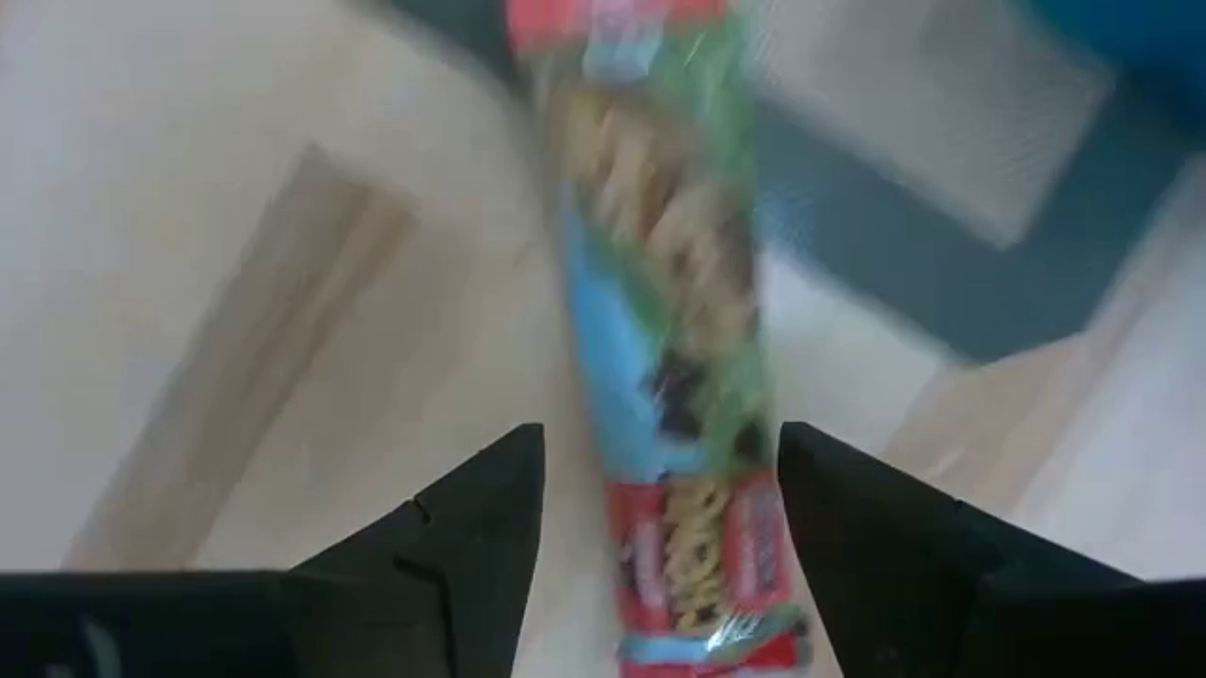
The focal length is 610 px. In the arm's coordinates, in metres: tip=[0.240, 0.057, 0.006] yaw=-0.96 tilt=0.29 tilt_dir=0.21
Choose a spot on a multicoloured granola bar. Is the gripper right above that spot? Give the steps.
Multicoloured granola bar: at (658, 300)
Where the gripper would land: (659, 441)
Gap right in the picture ≈ -0.001 m
Gap up in the picture ≈ 0.025 m
Picture right, in the arm's axes = (cos(yaw), sin(yaw)) = (cos(-0.96), sin(-0.96)) = (0.574, -0.819)
Picture up, in the arm's axes = (-sin(yaw), cos(yaw)) = (0.819, 0.574)
Move = gap right · picture right + gap up · picture up = -0.001 · (0.574, -0.819) + 0.025 · (0.819, 0.574) = (0.020, 0.015) m
Goal = tip + move = (0.240, 0.057) + (0.020, 0.015) = (0.260, 0.072) m
Length of the move = √(0.020² + 0.015²) = 0.025 m
Lined up (within 0.02 m)? 0.025 ≥ 0.02, so no
